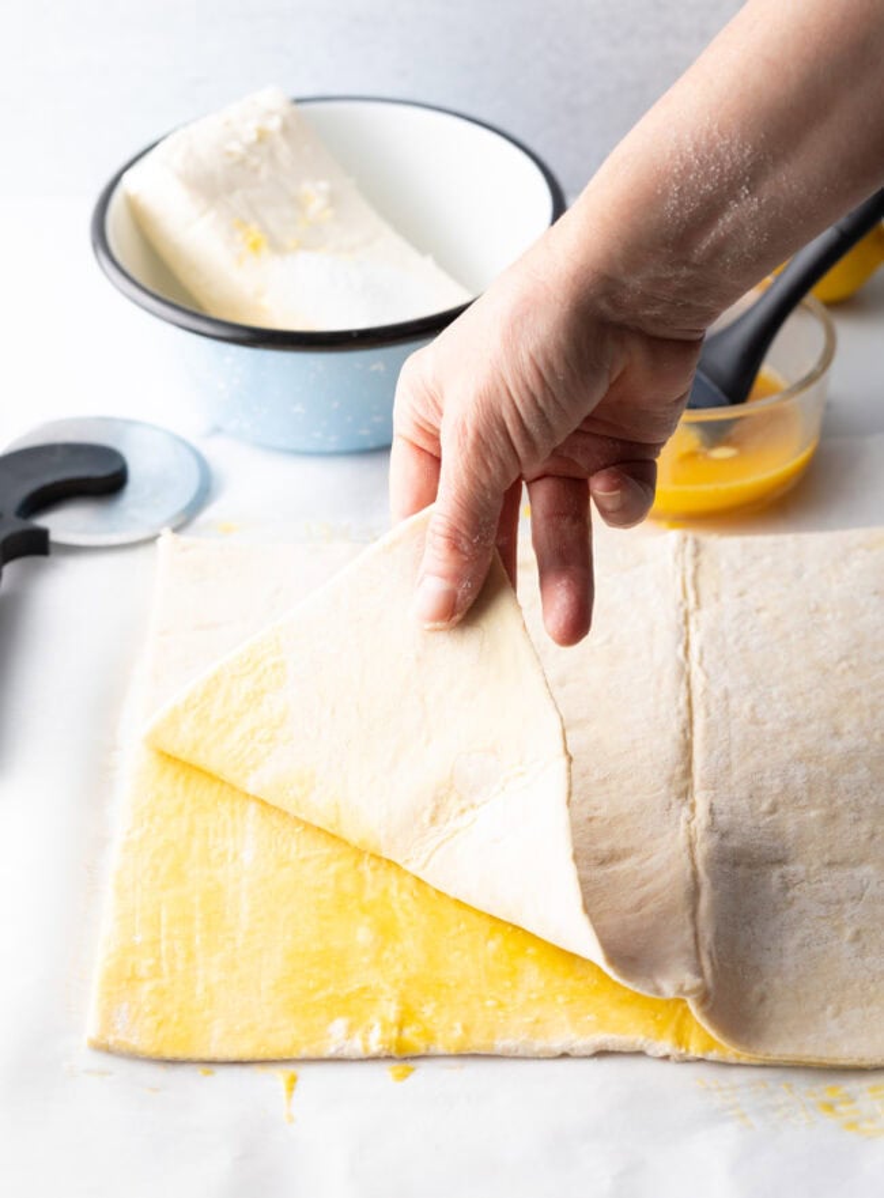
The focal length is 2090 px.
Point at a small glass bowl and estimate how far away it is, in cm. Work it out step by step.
Position in the image: (752, 429)
Edges: (679, 521), (834, 328)
Apparent span = sqrt((834 - 679)^2 + (521 - 328)^2) = 248 px
Real span: about 8.9 cm
Distance from the camera = focal length * real span / apparent span = 2090 * 8.9 / 248 = 75.0 cm
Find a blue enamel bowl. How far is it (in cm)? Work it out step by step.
Position in the image: (350, 366)
Edges: (191, 386), (521, 146)
Apparent span = sqrt((521 - 191)^2 + (386 - 146)^2) = 408 px
Real span: about 15.6 cm
Distance from the camera = focal length * real span / apparent span = 2090 * 15.6 / 408 = 79.9 cm
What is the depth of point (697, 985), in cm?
59.7
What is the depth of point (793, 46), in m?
0.546
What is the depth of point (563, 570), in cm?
65.3
